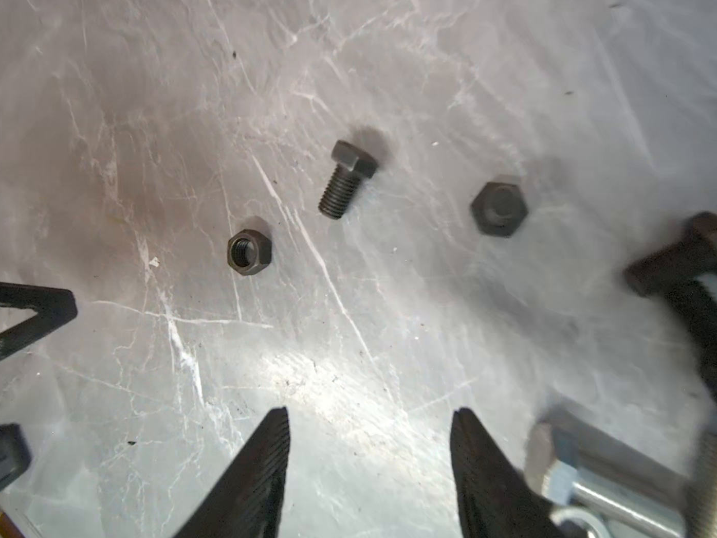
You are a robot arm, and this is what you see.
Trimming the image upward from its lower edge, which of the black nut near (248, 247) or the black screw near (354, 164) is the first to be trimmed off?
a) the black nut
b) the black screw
a
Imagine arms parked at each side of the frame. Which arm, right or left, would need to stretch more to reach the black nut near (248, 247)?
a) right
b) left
a
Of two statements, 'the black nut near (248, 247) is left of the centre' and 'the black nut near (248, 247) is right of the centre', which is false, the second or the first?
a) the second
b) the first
a
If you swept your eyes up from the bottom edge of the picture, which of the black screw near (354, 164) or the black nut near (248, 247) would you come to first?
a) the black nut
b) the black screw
a
